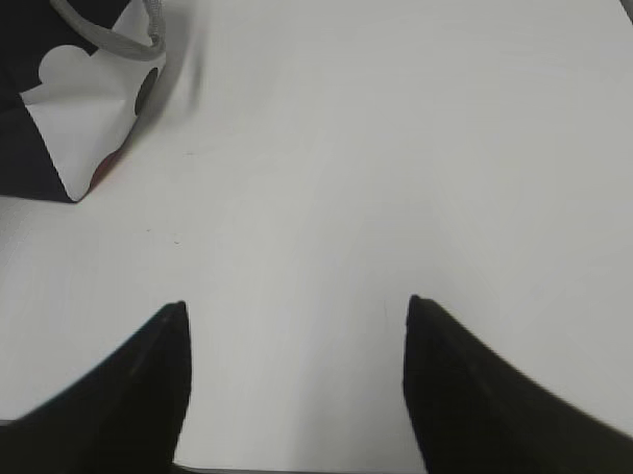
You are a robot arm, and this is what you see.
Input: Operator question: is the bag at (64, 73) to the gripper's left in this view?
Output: yes
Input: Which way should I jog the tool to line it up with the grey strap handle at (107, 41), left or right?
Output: The grey strap handle at (107, 41)? left.
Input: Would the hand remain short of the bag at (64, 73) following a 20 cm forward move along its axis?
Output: yes
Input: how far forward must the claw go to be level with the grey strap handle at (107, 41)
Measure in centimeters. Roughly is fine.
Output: 29 cm ahead.
